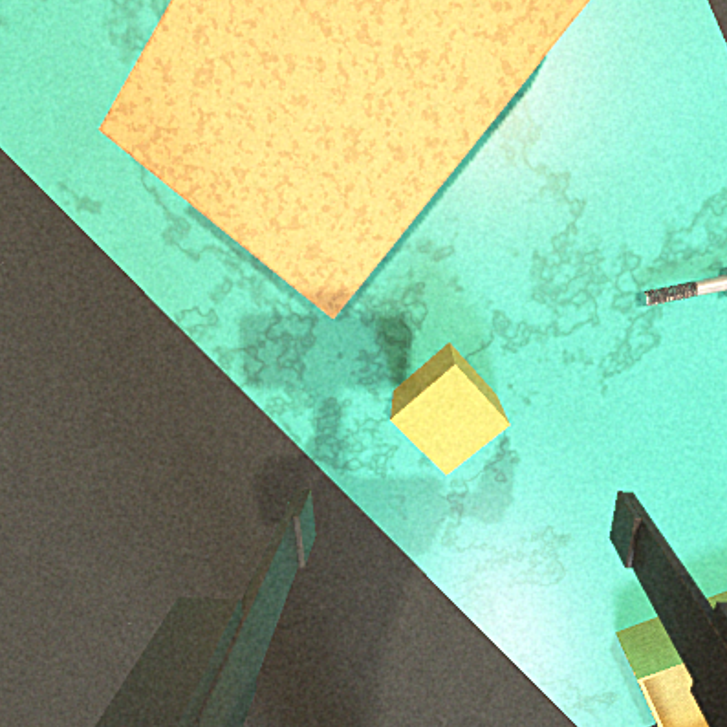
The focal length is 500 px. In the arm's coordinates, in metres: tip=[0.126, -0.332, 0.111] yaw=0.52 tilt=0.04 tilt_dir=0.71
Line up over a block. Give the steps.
Block: at (447, 409)
Where the gripper would land: (447, 413)
Error right in the image ≈ 0.001 m
Error up in the image ≈ 0.002 m
Image right, in the arm's axes = (cos(yaw), sin(yaw)) = (cos(0.52), sin(0.52)) = (0.868, 0.497)
Image up, in the arm's axes = (-sin(yaw), cos(yaw)) = (-0.497, 0.868)
Move = error right · image right + error up · image up = 0.001 · (0.868, 0.497) + 0.002 · (-0.497, 0.868) = (0.000, 0.002) m
New position = tip + move = (0.126, -0.332) + (0.000, 0.002) = (0.126, -0.330) m
Distance to move = √(0.000² + 0.002²) = 0.002 m
Lined up already (within 0.02 m)? 0.002 < 0.02, so yes
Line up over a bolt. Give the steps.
Bolt: at (724, 282)
Where the gripper would land: (447, 413)
Error right in the image ≈ 0.137 m
Error up in the image ≈ 0.055 m
Image right, in the arm's axes = (cos(yaw), sin(yaw)) = (cos(0.52), sin(0.52)) = (0.868, 0.497)
Image up, in the arm's axes = (-sin(yaw), cos(yaw)) = (-0.497, 0.868)
Move = error right · image right + error up · image up = 0.137 · (0.868, 0.497) + 0.055 · (-0.497, 0.868) = (0.092, 0.116) m
New position = tip + move = (0.126, -0.332) + (0.092, 0.116) = (0.218, -0.216) m
Distance to move = √(0.092² + 0.116²) = 0.148 m
Lined up already (within 0.02 m)? 0.148 ≥ 0.02, so no
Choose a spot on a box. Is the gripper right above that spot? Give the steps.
Box: at (330, 103)
Where the gripper would land: (447, 413)
Error right in the image ≈ -0.036 m
Error up in the image ≈ 0.115 m
Image right, in the arm's axes = (cos(yaw), sin(yaw)) = (cos(0.52), sin(0.52)) = (0.868, 0.497)
Image up, in the arm's axes = (-sin(yaw), cos(yaw)) = (-0.497, 0.868)
Move = error right · image right + error up · image up = -0.036 · (0.868, 0.497) + 0.115 · (-0.497, 0.868) = (-0.088, 0.082) m
New position = tip + move = (0.126, -0.332) + (-0.088, 0.082) = (0.038, -0.250) m
Distance to move = √((-0.088)² + 0.082²) = 0.120 m
Lined up (within 0.02 m)? 0.120 ≥ 0.02, so no
